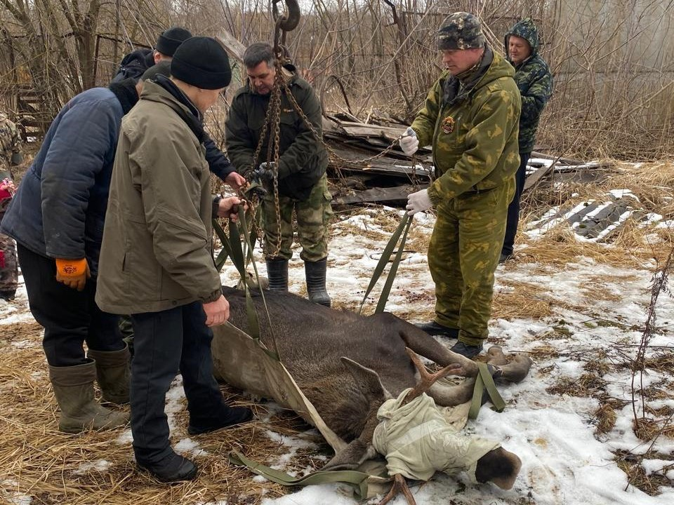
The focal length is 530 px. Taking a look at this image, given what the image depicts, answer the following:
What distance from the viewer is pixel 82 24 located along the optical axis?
34.4 feet

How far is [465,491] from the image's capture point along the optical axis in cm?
267

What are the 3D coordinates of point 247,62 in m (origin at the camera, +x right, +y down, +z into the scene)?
(-0.71, -1.51, 4.25)

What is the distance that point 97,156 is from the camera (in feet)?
9.39

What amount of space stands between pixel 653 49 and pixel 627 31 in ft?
3.23

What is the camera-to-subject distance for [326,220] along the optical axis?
16.6ft

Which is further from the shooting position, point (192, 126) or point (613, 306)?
point (613, 306)

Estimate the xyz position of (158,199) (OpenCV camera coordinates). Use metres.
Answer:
(-0.78, -0.23, 2.32)

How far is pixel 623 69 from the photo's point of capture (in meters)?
10.4

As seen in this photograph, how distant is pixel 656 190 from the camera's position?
7.69 meters

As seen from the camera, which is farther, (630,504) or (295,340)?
(295,340)

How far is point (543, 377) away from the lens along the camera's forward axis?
3691 mm

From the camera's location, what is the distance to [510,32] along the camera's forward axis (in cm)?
525

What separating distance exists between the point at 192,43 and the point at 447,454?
2.31 m

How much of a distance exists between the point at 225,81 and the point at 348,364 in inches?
67.7

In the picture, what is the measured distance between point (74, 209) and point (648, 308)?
435 centimetres

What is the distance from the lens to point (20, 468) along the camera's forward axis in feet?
9.79

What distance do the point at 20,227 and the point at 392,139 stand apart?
6071 mm

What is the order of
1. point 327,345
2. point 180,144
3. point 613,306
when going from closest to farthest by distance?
1. point 180,144
2. point 327,345
3. point 613,306

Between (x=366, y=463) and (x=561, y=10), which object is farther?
(x=561, y=10)

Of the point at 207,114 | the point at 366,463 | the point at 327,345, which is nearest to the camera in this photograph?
the point at 366,463

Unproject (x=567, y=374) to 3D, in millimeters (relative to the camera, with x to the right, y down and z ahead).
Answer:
(1596, 843, 3693)

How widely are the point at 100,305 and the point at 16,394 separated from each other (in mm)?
1816
